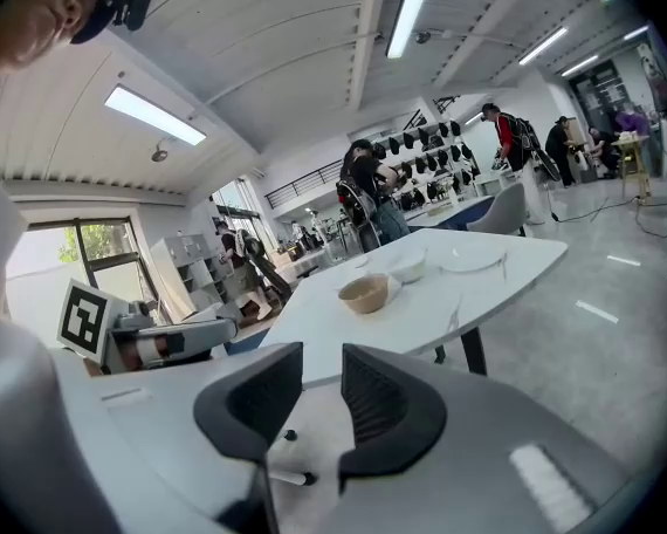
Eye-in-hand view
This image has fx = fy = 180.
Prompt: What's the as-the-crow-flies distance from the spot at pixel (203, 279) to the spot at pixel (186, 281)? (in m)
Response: Around 0.25 m.

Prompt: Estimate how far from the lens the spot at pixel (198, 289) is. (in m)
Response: Roughly 2.27 m from the viewpoint.

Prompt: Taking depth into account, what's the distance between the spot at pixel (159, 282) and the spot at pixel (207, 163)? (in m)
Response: ~2.16 m

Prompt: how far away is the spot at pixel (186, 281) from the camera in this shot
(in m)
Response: 2.14 m, roughly.

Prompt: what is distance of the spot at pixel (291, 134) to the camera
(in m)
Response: Around 2.69 m.

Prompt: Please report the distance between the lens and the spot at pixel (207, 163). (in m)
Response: Somewhere near 2.36 m.

